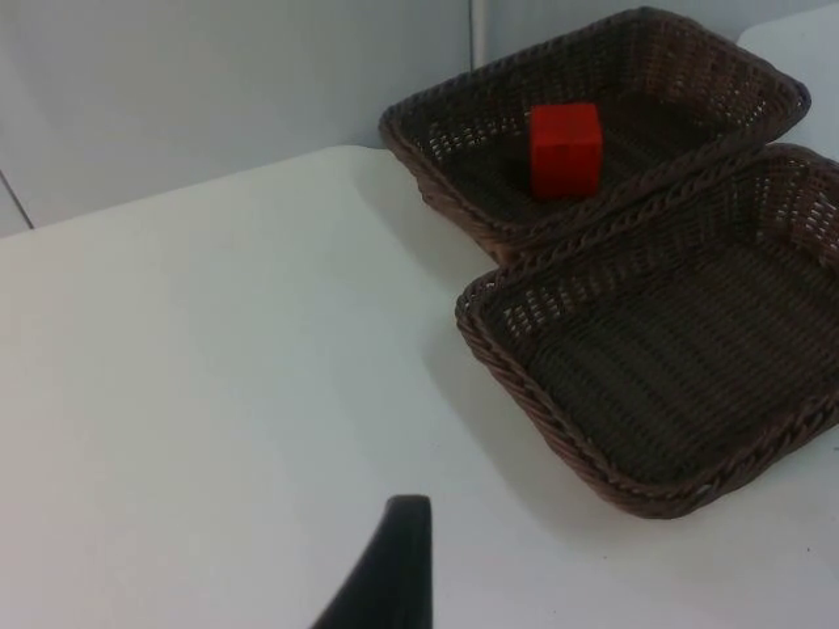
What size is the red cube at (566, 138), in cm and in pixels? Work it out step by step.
True size: about 6.9 cm
Edge pixels: (566, 104), (566, 197)
Size in pixels = 197 - 104 = 93 px
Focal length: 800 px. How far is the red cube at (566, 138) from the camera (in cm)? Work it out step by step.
Distance = focal length * true size / size in pixels = 800 * 6.9 / 93 = 59.4 cm
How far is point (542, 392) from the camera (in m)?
0.45
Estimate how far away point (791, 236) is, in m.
0.58
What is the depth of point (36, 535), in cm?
48.9
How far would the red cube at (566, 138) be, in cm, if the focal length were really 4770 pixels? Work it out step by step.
Distance = focal length * true size / size in pixels = 4770 * 6.9 / 93 = 353.9 cm
